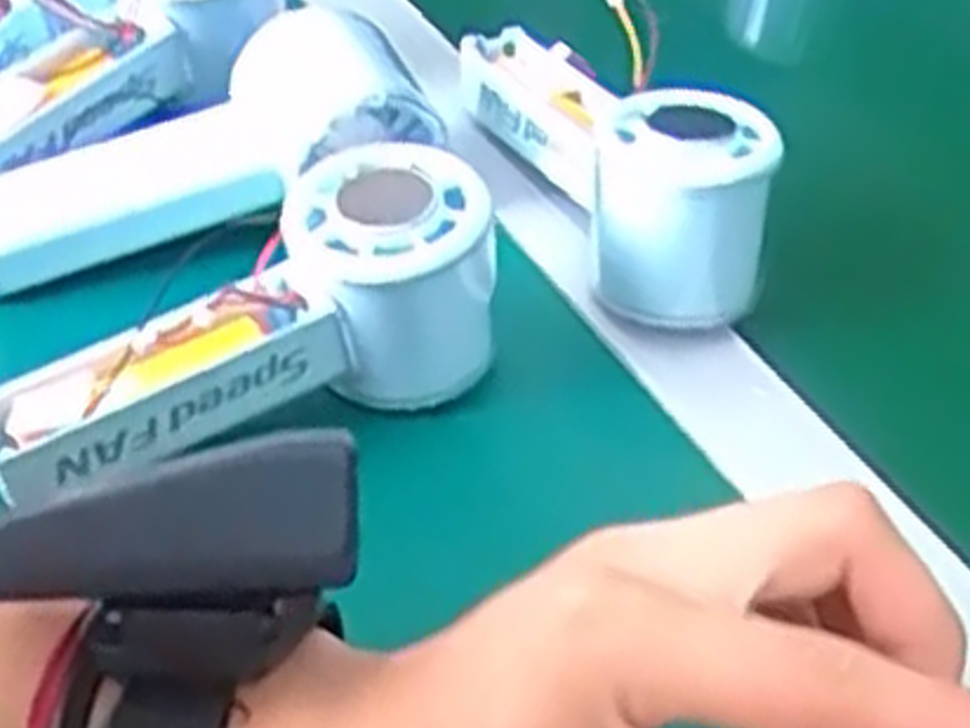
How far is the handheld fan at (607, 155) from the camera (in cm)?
52.3
